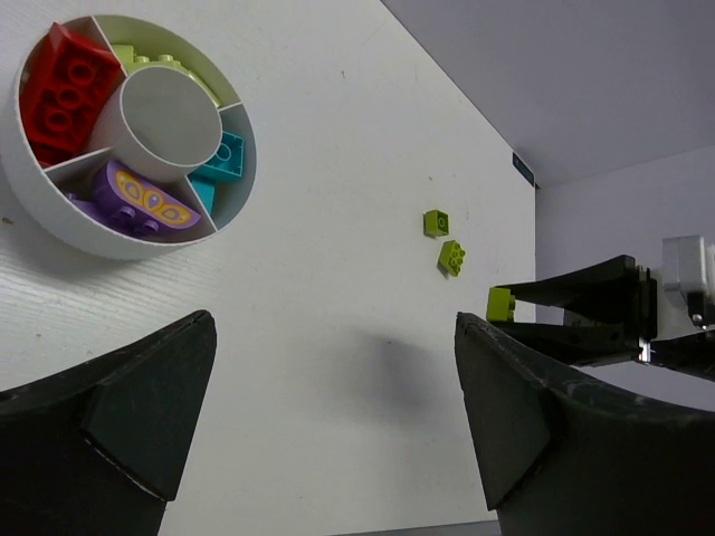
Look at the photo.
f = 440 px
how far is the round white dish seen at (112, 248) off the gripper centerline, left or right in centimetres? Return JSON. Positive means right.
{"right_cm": -14.7}

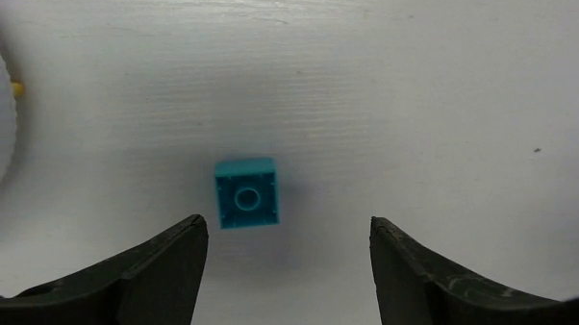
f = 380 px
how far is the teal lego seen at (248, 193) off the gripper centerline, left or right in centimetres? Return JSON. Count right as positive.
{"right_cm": -2.3}

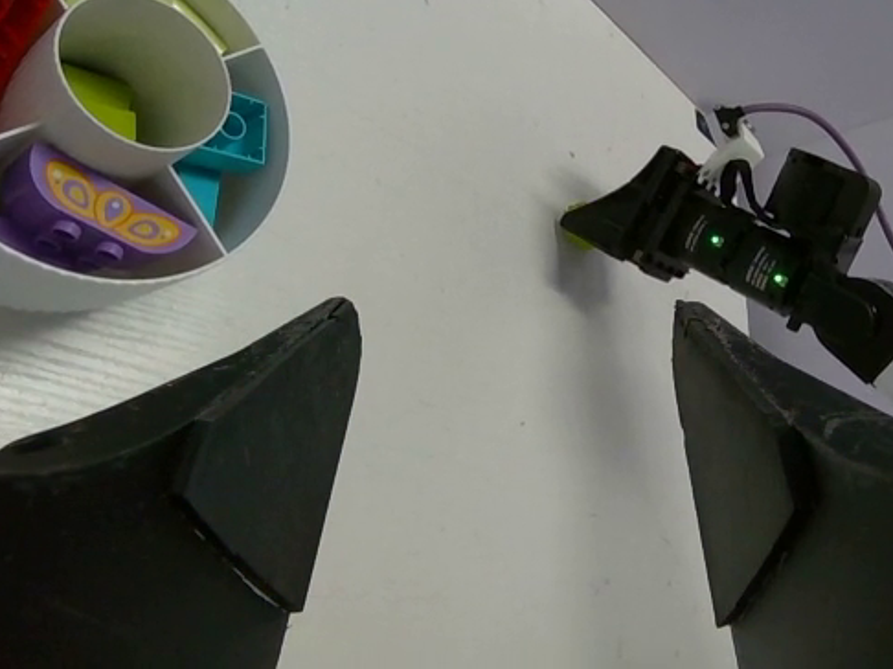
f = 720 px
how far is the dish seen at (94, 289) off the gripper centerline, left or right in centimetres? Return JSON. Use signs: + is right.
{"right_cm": -15.9}

